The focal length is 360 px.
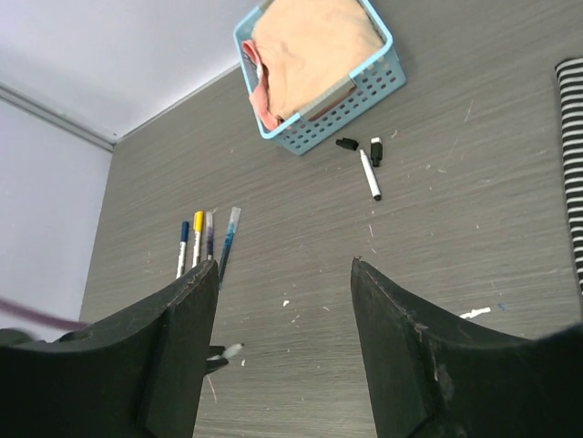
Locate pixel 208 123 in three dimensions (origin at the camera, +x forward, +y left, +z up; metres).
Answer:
(0.754, 0.166, 0.210)

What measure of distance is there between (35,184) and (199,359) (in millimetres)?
947

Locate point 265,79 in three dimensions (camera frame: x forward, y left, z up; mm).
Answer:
(556, 33, 223)

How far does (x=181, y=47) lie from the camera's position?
2.459ft

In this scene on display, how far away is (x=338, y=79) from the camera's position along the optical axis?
1.574 feet

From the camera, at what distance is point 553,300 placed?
0.32 metres

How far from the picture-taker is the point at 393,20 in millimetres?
543

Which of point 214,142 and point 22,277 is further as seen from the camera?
point 22,277

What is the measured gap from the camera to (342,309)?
1.454 ft

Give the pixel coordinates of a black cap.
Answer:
(346, 142)

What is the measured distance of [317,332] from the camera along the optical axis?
0.45 metres

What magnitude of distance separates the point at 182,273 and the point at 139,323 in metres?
0.58

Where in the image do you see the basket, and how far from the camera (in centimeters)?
(360, 96), 48.6 centimeters

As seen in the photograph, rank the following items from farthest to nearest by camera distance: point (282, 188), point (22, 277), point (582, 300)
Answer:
point (22, 277) → point (282, 188) → point (582, 300)

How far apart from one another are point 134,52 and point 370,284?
0.83m

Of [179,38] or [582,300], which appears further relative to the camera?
[179,38]

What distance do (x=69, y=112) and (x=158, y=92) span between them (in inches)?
10.44

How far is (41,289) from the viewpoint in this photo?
0.81m

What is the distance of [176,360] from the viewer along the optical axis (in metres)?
0.10

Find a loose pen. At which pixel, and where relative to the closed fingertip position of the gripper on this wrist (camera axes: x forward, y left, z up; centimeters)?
(371,176), offset (32.1, -11.3, 7.9)
